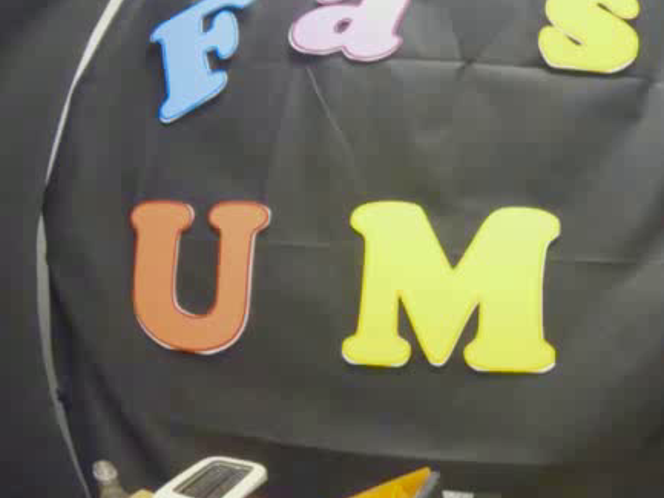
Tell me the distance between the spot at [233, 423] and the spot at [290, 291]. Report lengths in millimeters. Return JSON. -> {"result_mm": 299}
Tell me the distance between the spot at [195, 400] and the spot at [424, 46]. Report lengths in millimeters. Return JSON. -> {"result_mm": 855}
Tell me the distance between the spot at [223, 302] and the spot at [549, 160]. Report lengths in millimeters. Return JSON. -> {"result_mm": 645}
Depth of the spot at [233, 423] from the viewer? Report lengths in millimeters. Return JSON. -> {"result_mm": 860}
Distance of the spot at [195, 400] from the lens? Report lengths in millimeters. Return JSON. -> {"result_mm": 889}
